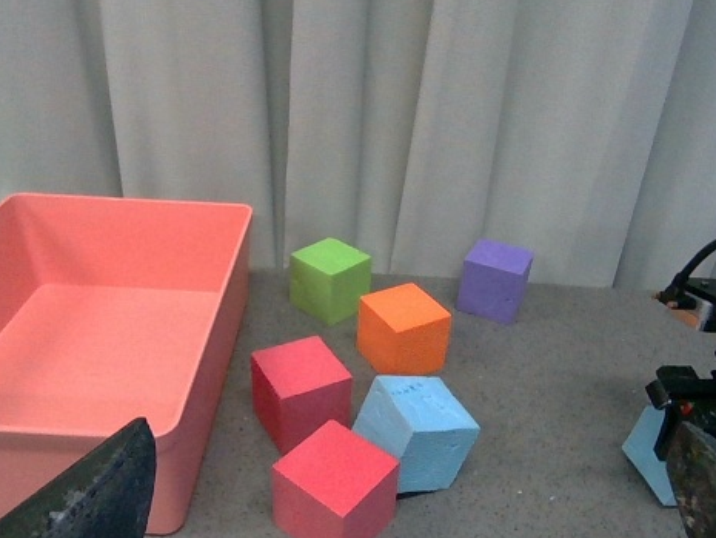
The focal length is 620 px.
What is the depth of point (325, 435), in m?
0.412
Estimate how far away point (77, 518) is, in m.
0.075
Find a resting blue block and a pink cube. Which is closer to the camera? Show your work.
Resting blue block: at (639, 444), depth ≈ 45.8 cm
Pink cube: at (336, 483), depth ≈ 37.8 cm
Comparison: 37.8 < 45.8
Answer: pink cube
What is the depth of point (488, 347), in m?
0.614
